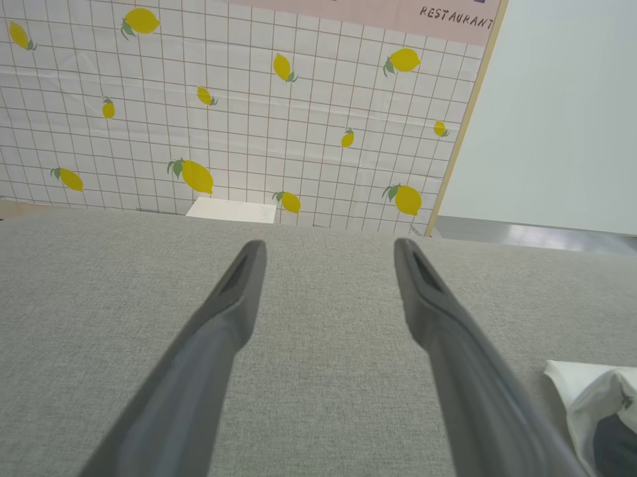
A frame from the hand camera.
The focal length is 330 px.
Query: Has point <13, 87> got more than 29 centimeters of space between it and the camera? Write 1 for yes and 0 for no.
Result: 1
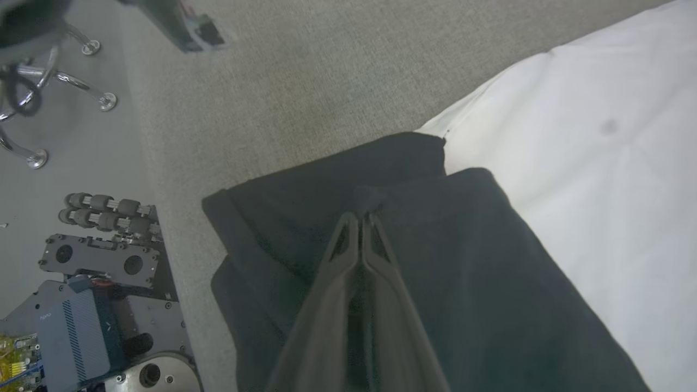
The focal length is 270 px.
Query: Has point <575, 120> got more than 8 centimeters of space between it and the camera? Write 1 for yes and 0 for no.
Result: 1
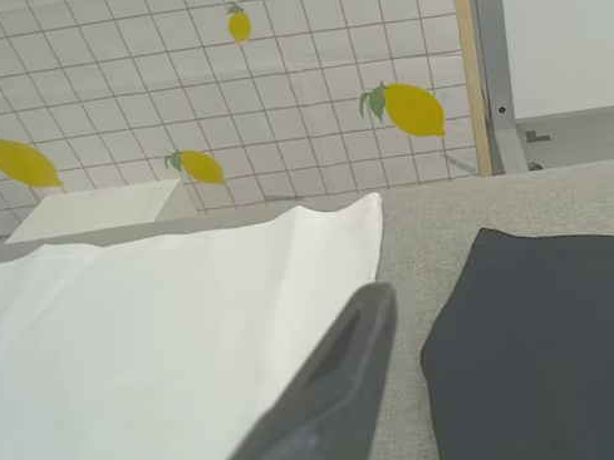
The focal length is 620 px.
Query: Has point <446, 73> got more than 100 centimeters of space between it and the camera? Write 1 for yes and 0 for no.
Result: 0
